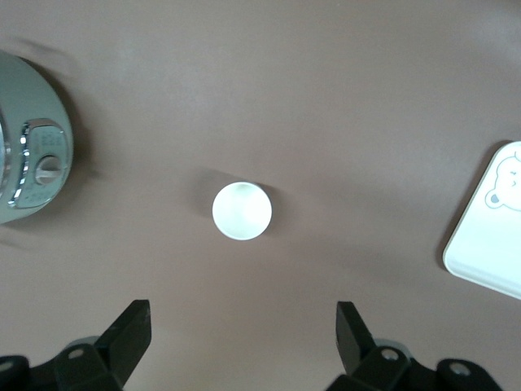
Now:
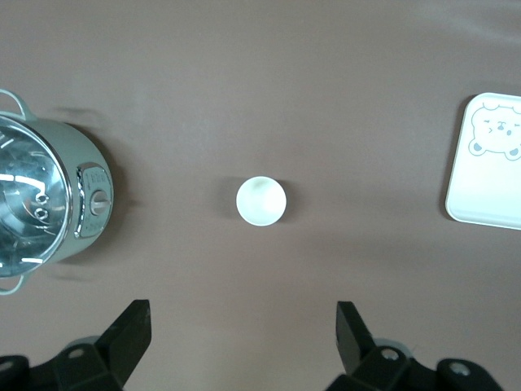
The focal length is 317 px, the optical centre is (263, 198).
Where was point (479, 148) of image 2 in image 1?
[497, 201]
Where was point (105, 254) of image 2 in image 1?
[52, 225]
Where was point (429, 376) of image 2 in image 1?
on the gripper
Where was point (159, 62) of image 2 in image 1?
[156, 12]
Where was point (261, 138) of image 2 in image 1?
[259, 133]
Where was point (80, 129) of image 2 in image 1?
[43, 73]
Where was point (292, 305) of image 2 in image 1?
[253, 322]
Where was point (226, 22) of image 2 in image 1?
out of view
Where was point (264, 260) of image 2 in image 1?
[233, 269]
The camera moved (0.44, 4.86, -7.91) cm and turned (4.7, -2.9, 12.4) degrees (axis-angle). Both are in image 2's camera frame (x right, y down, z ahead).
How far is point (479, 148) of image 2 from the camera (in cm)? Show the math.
Match in image 1: (497, 201)
Lens distortion: small
Corrected for the turn = (497, 201) rotated by (-4.7, 2.9, -12.4) degrees = (520, 173)
Parallax in x = 520 - 479 = 41 px
Pixels from centre = 520 - 263 = 257 px
Depth = (focal length · move right - pixels from centre · move ahead) / parallax = (317 · 0.44 - 257 · (-7.91)) / 41 = (139.48 - (-2032.87)) / 41 = 2172.35 / 41 = 53.0 cm
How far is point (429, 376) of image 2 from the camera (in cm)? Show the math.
Match in image 1: it moves with the camera, so can't triangulate
Estimated depth ≈ 10.0 cm
